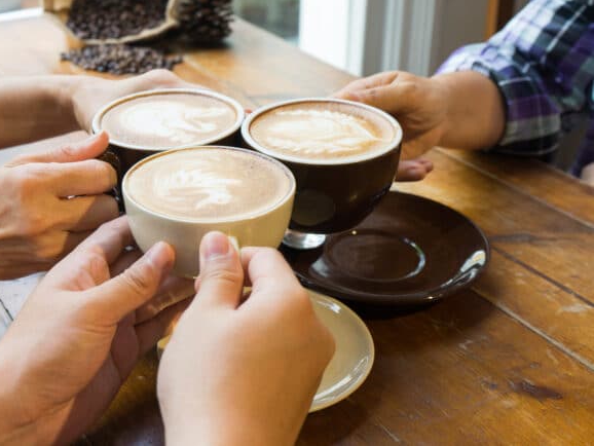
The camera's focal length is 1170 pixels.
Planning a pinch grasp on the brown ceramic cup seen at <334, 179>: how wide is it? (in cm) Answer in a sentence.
The true width of the brown ceramic cup seen at <334, 179> is 10.6cm.
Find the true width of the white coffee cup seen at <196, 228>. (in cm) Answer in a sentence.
A gripper closing on the white coffee cup seen at <196, 228> needs an opening of about 10.2cm.
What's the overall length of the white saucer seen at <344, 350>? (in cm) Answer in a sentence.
In real life, the white saucer seen at <344, 350> is about 14.5cm long.
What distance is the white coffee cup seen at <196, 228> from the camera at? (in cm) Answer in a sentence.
From the lens, the white coffee cup seen at <196, 228> is about 72.7cm away.
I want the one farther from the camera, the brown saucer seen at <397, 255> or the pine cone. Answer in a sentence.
Measured from the camera, the farther of the brown saucer seen at <397, 255> and the pine cone is the pine cone.
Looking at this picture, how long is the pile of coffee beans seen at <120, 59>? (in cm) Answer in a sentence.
The estimated length of the pile of coffee beans seen at <120, 59> is 13.4cm.
